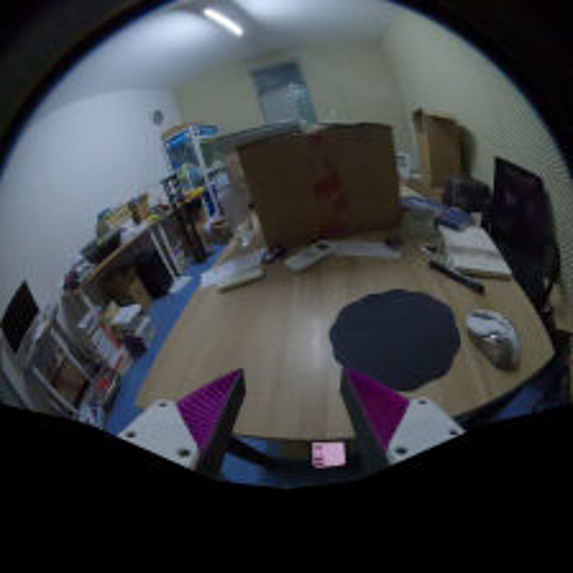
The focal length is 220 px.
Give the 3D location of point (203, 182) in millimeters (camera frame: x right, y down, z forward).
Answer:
(-1333, -1643, 3129)

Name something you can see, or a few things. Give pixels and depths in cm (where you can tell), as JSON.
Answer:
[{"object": "desk", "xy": [113, 254], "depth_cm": 154.2}, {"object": "large cardboard box", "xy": [318, 182], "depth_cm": 52.2}, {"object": "wooden table", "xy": [269, 321], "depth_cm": 40.3}, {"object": "dark monitor", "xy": [528, 203]}, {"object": "grey computer mouse", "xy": [492, 338]}]

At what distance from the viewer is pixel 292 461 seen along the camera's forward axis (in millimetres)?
557

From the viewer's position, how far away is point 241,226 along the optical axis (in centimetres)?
70.1

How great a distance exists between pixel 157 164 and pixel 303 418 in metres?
3.82

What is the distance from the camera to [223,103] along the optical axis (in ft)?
9.61

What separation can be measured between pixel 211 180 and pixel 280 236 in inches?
127.58

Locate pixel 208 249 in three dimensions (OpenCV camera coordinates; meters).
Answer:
(-1.096, -0.510, 2.974)

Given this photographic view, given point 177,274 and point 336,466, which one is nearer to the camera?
point 336,466

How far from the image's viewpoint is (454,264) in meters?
0.37

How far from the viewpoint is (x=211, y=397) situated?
11.0cm

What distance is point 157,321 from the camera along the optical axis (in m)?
1.76

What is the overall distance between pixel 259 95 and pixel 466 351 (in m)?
4.32

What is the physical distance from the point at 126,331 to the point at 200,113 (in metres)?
4.06

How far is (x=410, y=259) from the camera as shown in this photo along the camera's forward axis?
0.45m

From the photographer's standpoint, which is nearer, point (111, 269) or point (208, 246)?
point (111, 269)

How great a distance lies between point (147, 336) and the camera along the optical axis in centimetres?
144.8

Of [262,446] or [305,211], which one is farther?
[262,446]
